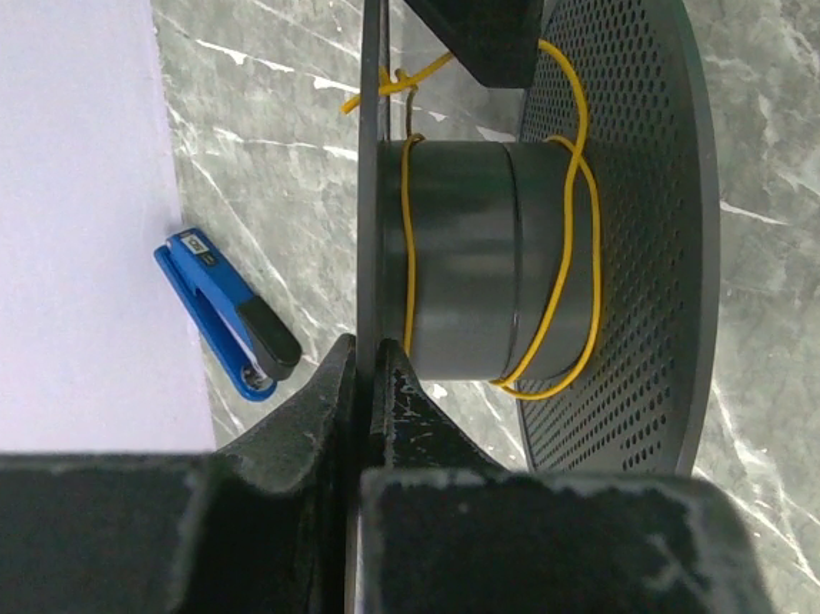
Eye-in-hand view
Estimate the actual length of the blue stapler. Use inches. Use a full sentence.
At its longest, the blue stapler measures roughly 5.6 in.
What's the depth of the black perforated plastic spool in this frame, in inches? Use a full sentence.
The range from the camera to the black perforated plastic spool is 6.0 in.
